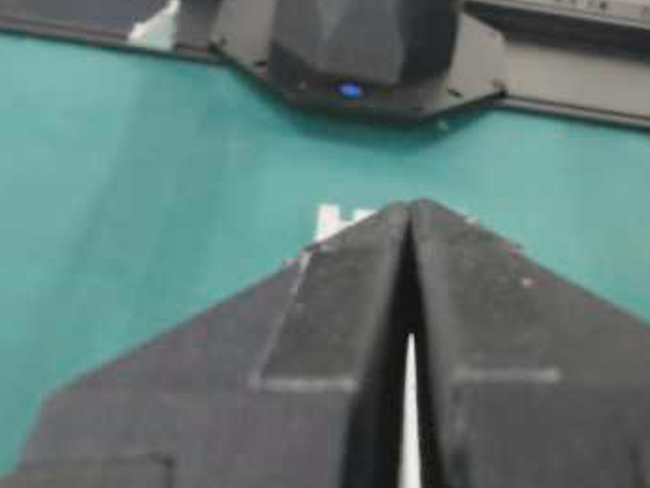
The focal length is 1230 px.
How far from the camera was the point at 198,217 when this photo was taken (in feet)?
2.12

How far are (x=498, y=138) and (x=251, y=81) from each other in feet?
0.53

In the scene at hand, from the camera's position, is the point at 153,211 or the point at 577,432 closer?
the point at 577,432

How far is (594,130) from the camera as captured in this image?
0.80 m

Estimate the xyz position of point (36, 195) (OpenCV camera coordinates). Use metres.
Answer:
(-0.149, -0.026, 0.644)

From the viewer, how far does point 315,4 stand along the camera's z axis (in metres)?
0.72

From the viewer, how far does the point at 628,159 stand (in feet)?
2.55

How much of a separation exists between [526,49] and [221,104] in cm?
26.3

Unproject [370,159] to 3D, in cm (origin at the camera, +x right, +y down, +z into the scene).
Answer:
(2.7, -5.0, 72.6)

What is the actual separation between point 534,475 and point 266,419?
0.02 m

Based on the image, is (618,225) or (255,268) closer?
(255,268)

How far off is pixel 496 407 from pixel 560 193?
0.66m

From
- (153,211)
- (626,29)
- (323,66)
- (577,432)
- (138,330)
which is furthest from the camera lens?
(626,29)

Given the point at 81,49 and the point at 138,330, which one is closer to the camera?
the point at 138,330

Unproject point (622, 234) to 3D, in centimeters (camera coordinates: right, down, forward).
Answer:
(17.2, -0.5, 70.0)

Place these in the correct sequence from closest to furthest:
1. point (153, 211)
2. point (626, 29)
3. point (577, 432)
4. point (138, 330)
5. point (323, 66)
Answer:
point (577, 432) < point (138, 330) < point (153, 211) < point (323, 66) < point (626, 29)

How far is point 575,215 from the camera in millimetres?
707

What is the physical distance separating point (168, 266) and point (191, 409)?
0.53 meters

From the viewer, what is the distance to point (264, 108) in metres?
0.76

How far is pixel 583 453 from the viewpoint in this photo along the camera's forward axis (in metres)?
0.08

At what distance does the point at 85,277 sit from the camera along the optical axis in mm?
595

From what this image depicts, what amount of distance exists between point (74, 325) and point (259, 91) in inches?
10.06

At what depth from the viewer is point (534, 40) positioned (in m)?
0.92
